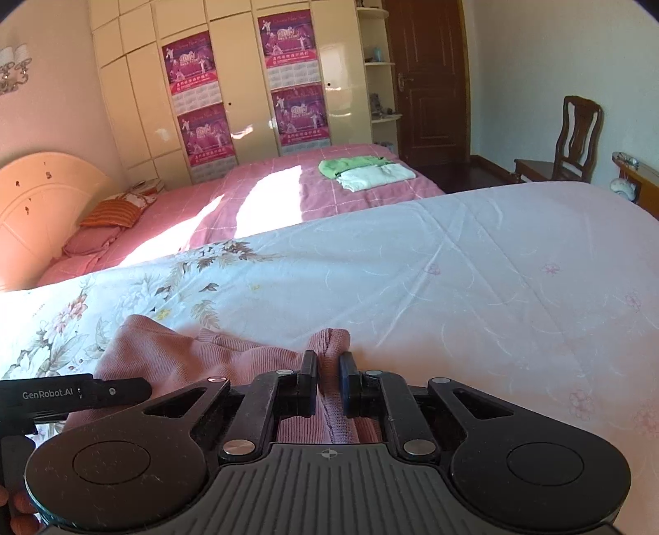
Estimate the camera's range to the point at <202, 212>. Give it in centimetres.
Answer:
It's roughly 122.1 cm from the lens.
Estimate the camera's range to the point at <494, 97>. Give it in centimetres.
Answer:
It's roughly 222.4 cm from the lens.
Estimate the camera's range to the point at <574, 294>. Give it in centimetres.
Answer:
It's roughly 22.8 cm from the lens.
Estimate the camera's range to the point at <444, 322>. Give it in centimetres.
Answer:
It's roughly 23.9 cm from the lens.
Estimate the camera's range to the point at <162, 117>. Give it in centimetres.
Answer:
It's roughly 186.7 cm from the lens.
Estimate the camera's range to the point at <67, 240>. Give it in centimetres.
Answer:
It's roughly 131.6 cm from the lens.
